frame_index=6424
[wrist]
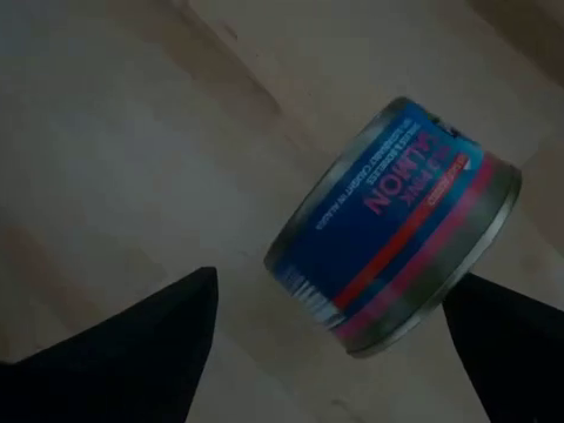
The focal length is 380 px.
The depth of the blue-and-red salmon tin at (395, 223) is 82 millimeters.
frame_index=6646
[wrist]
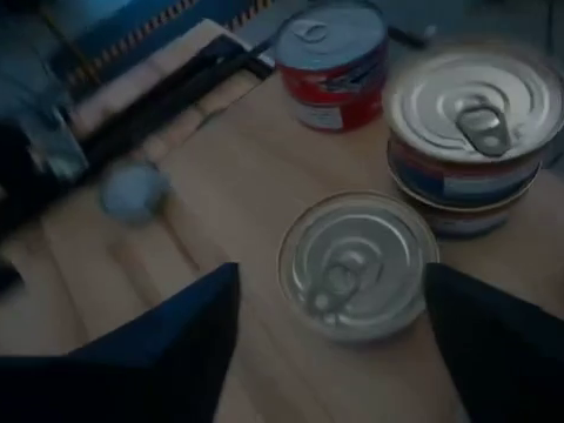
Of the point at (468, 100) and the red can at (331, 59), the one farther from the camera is the red can at (331, 59).
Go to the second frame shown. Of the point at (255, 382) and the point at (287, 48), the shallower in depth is the point at (287, 48).
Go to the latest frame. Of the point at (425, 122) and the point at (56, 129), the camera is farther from the point at (56, 129).
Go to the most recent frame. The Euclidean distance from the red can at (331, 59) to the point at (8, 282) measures 298 millimeters.
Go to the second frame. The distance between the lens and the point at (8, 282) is 305 millimeters.
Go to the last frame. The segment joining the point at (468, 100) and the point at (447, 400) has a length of 152 millimeters.
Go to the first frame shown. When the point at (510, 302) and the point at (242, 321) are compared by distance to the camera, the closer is the point at (510, 302).
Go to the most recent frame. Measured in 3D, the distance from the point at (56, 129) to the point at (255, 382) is 485 millimeters.
